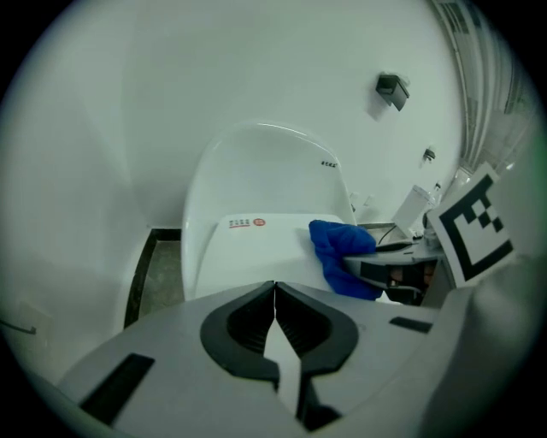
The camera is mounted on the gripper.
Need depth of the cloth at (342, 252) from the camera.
16.1 cm
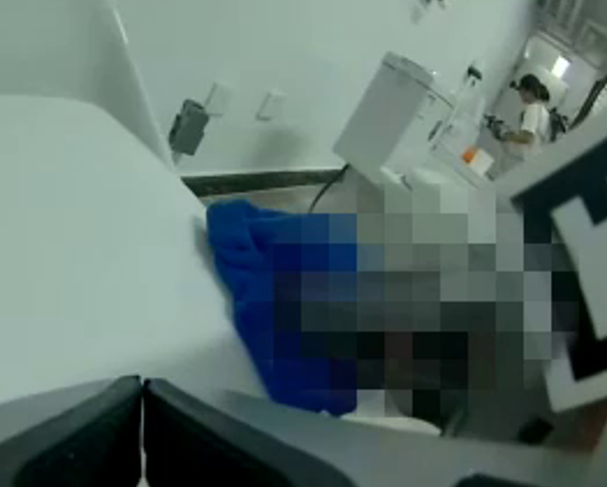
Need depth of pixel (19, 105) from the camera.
20.1 cm
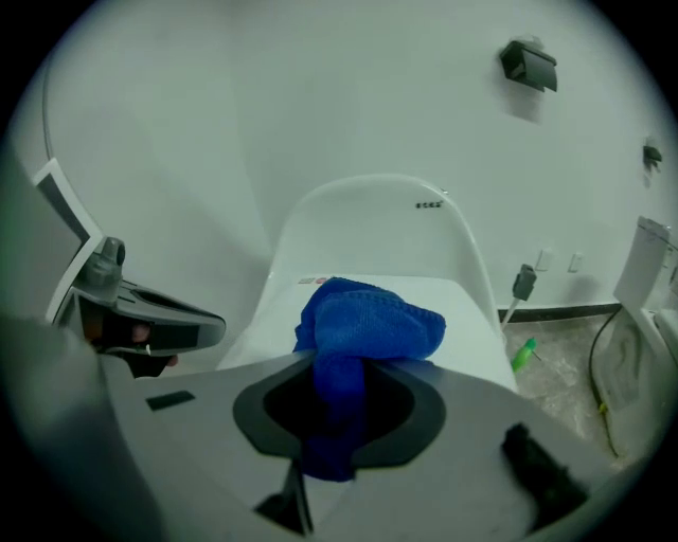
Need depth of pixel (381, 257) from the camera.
30.1 cm
